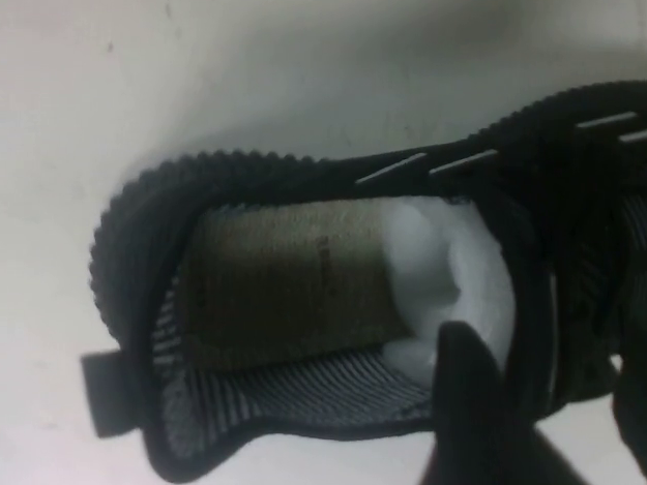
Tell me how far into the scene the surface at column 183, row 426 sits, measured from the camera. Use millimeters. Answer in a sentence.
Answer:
The depth of the surface at column 183, row 426 is 167 millimeters.
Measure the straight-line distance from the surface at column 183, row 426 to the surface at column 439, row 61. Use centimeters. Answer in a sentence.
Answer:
The surface at column 183, row 426 and the surface at column 439, row 61 are 16.2 centimeters apart.
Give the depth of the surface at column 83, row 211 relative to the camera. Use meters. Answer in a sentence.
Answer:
The camera sees the surface at column 83, row 211 at a depth of 0.230 meters.
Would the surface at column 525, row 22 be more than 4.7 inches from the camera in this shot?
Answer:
yep
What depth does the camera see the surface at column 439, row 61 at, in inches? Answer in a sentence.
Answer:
The surface at column 439, row 61 has a depth from the camera of 9.5 inches.
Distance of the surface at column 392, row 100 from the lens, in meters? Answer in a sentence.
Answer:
The surface at column 392, row 100 lies at roughly 0.241 meters from the camera.
